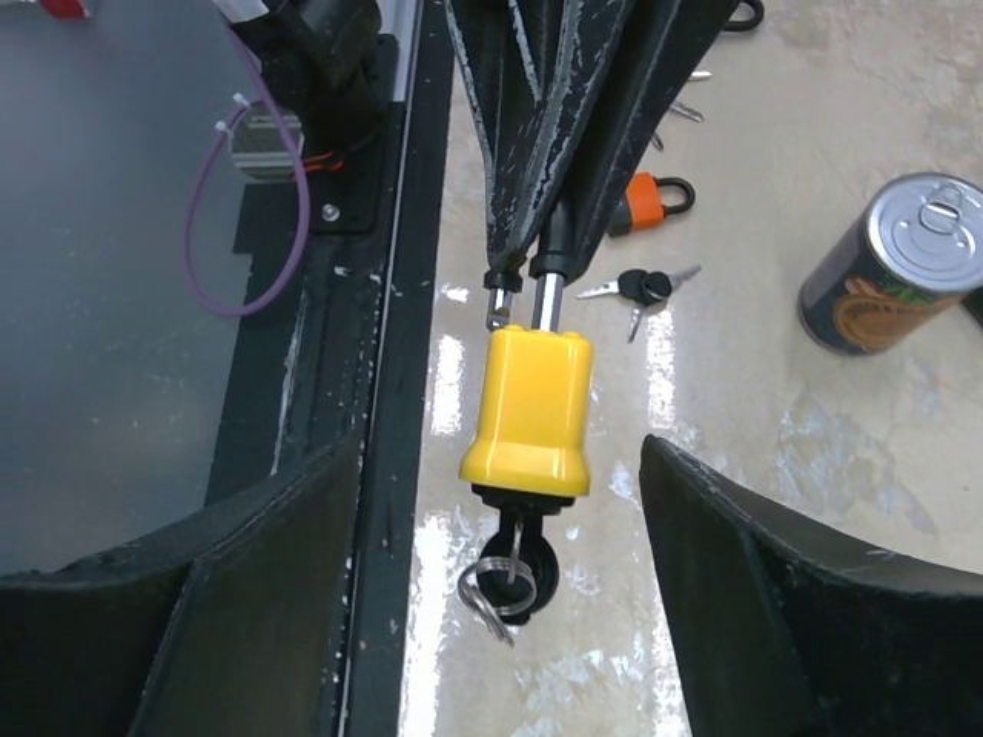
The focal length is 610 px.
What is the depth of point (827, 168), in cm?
46.3
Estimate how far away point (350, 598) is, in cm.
40.4
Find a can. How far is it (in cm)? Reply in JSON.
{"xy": [906, 261], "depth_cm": 32.4}
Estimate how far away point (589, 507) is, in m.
0.404
